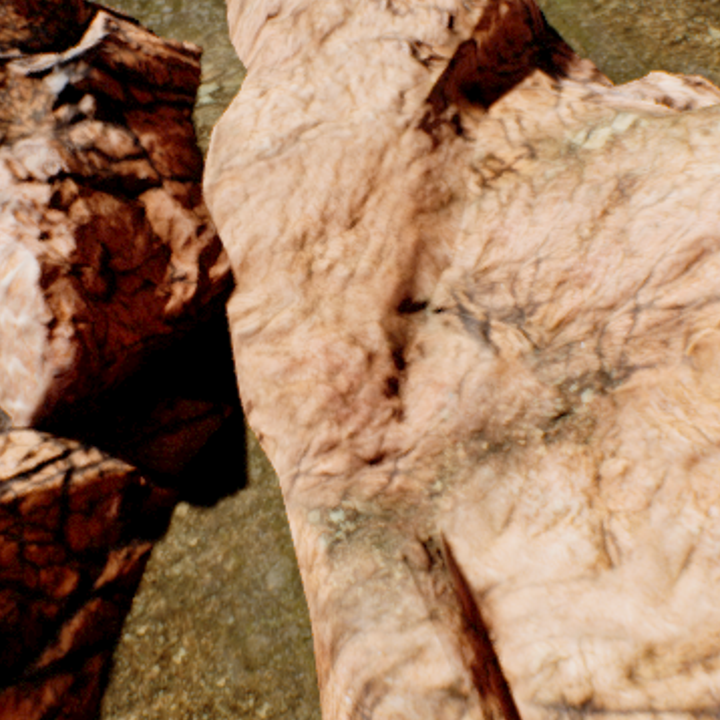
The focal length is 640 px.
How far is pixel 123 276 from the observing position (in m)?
16.1

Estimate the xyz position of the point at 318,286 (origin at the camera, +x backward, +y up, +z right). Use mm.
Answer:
(-16751, 1999, -1139)

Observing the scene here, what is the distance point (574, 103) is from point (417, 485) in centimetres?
1105

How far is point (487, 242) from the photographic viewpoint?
1725 centimetres

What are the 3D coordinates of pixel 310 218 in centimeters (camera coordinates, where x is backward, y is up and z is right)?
(-1714, 393, -139)

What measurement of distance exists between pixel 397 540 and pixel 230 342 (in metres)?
6.88

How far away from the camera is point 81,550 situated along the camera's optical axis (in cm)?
1502

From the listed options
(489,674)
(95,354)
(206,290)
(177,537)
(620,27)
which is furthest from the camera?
(620,27)

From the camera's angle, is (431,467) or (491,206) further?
(491,206)

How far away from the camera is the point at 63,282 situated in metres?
14.5

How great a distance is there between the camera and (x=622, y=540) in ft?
46.6

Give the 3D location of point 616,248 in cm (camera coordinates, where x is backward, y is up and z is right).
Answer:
(-1499, 261, 564)

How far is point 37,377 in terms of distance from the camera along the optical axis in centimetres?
1479

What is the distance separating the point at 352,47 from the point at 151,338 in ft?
35.3

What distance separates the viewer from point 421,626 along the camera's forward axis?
13.6m

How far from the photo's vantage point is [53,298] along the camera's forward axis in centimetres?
1422

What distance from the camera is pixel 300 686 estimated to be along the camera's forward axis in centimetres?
1503

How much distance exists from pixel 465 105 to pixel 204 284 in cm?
912

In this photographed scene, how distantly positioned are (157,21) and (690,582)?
80.5 ft

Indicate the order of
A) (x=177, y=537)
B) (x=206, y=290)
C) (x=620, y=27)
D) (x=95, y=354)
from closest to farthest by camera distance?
(x=95, y=354) → (x=177, y=537) → (x=206, y=290) → (x=620, y=27)

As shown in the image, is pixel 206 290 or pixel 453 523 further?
pixel 206 290

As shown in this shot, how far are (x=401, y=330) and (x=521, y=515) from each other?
200 inches

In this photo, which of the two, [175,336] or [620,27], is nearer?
[175,336]
